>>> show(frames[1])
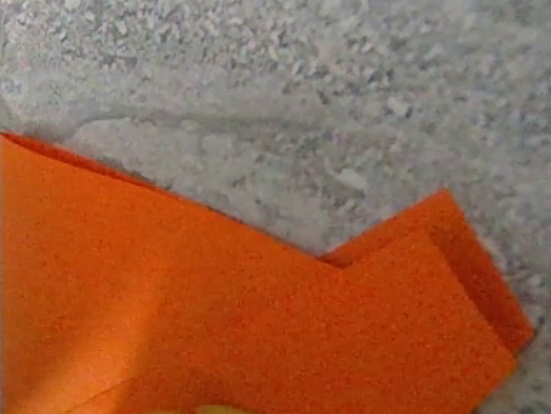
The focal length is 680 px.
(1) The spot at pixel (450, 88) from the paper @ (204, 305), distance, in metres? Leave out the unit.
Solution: 0.042
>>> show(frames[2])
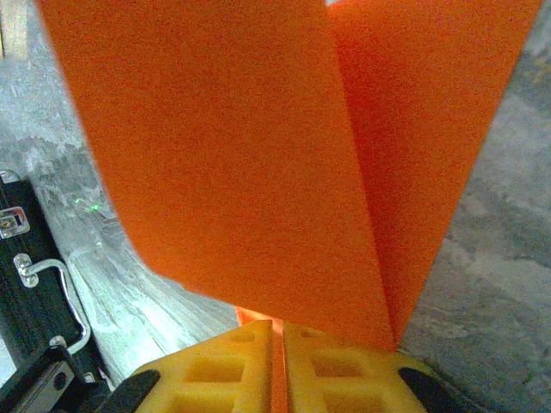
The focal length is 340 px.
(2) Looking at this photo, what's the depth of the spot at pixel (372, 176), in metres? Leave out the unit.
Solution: 0.061
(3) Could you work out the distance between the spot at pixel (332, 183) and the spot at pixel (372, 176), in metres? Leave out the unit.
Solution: 0.008
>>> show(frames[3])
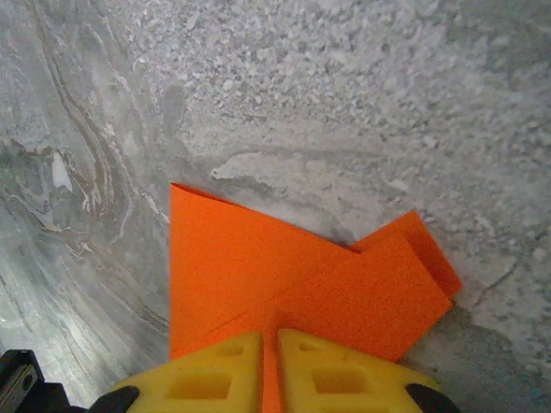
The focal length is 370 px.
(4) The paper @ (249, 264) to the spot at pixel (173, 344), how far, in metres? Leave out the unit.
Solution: 0.055
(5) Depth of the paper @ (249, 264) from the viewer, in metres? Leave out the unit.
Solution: 0.095
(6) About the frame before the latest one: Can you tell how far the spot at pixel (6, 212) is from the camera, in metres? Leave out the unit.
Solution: 0.328
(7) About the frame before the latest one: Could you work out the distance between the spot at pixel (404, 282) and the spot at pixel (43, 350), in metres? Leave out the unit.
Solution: 0.135
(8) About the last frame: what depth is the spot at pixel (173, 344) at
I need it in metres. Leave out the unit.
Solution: 0.127
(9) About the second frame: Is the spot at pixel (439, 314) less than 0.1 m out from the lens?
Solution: yes
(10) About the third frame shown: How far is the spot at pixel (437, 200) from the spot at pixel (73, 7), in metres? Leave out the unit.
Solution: 0.142
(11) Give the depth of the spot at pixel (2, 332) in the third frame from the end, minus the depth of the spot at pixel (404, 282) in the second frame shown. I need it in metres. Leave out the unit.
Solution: 0.055
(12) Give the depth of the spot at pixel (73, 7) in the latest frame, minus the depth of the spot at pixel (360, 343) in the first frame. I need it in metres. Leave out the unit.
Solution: 0.056
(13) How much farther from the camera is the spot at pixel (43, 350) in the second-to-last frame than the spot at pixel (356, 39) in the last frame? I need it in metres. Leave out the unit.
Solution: 0.059
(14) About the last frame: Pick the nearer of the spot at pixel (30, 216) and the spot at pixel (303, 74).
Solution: spot at pixel (303, 74)
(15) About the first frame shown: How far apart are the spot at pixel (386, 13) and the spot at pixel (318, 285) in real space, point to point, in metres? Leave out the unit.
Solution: 0.030
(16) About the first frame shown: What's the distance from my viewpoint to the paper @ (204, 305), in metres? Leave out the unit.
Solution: 0.089
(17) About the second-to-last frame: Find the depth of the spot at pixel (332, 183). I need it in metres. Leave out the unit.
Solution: 0.066
